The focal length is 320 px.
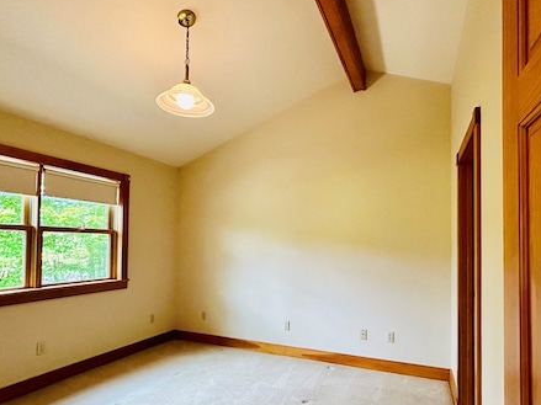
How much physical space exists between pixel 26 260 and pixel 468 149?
3.77 m

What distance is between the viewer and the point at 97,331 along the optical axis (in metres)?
3.41

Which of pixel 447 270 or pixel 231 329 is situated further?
pixel 231 329

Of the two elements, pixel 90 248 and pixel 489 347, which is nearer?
pixel 489 347

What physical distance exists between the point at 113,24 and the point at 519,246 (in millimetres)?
2724

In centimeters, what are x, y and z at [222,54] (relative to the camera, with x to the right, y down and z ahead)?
(-39, -123, 288)

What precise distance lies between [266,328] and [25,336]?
2353 mm

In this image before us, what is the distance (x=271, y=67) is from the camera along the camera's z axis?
3188 millimetres

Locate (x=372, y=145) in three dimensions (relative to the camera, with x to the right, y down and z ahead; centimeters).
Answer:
(115, -61, 354)

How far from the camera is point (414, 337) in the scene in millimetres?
3059

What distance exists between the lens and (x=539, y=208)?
1.99 feet

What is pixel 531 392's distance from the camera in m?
0.59

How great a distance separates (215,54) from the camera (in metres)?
2.85

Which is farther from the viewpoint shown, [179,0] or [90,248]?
[90,248]

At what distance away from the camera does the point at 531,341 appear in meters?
0.60

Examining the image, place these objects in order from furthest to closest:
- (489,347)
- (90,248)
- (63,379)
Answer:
(90,248)
(63,379)
(489,347)

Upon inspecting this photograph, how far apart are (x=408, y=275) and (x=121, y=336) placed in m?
3.31

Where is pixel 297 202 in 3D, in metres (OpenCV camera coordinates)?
(0.34, 0.02, 3.86)

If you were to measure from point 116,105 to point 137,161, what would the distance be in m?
1.01

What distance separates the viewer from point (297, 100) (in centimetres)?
392

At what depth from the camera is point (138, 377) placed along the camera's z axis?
3076 millimetres

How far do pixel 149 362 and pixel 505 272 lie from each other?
371 cm

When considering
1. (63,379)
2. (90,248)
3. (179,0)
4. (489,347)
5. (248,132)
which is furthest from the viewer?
(248,132)
